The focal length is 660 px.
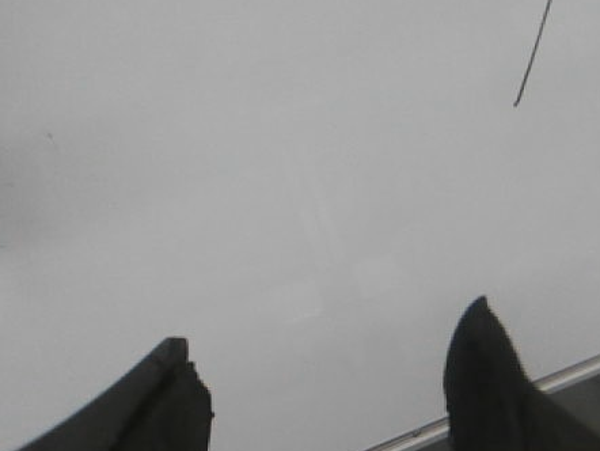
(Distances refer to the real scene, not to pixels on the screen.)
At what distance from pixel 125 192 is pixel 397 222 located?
15.7 centimetres

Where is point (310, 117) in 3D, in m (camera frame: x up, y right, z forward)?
(0.057, 0.005, 0.353)

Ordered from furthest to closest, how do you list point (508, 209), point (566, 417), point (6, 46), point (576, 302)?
point (576, 302) → point (508, 209) → point (6, 46) → point (566, 417)

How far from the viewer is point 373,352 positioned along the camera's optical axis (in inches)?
16.82

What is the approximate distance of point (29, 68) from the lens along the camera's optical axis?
301mm

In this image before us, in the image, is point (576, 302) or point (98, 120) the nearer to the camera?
point (98, 120)

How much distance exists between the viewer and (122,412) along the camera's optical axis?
0.293 ft

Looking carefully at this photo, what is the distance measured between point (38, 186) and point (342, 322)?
0.625 ft

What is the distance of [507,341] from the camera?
11.1cm

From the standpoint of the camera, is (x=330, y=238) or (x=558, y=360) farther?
(x=558, y=360)

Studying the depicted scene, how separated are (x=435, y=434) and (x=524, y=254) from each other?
0.14 metres

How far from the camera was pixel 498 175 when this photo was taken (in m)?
0.41

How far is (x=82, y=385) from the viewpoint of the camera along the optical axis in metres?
0.37

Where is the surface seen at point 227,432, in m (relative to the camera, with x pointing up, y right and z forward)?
(-0.128, -0.045, 0.412)

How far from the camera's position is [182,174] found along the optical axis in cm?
34.1

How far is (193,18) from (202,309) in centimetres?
15.5

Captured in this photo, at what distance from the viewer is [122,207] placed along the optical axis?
0.34 m

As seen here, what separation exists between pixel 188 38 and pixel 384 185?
13.7 cm

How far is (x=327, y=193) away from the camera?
1.225ft

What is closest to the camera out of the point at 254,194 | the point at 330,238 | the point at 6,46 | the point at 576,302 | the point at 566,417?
the point at 566,417

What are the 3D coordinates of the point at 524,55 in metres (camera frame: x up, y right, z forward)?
(0.098, 0.129, 0.381)

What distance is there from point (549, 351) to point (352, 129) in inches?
9.49

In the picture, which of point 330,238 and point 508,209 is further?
point 508,209
